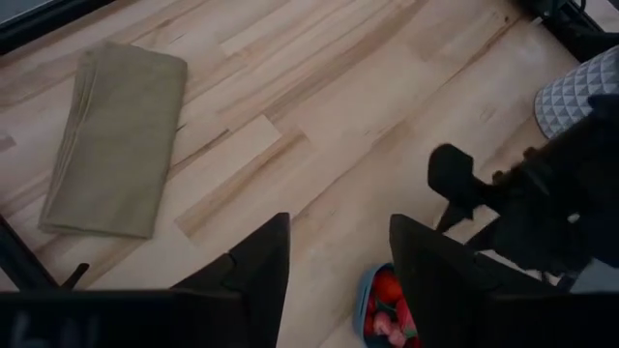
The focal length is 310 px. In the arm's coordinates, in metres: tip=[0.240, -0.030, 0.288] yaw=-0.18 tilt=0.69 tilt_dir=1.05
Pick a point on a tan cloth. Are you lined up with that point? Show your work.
Tan cloth: at (112, 160)
Spot straight below the gripper: (256, 259)
Error right in the image ≈ -0.177 m
Error up in the image ≈ 0.111 m
Image right, in the arm's axes = (cos(yaw), sin(yaw)) = (cos(-0.18), sin(-0.18)) = (0.984, -0.179)
Image up, in the arm's axes = (-sin(yaw), cos(yaw)) = (0.179, 0.984)
Move = error right · image right + error up · image up = -0.177 · (0.984, -0.179) + 0.111 · (0.179, 0.984) = (-0.154, 0.141) m
Target = tip + move = (0.240, -0.030) + (-0.154, 0.141) = (0.086, 0.111) m
Length of the move = √((-0.154)² + 0.141²) = 0.209 m
Lined up (within 0.02 m)? 0.209 ≥ 0.02, so no
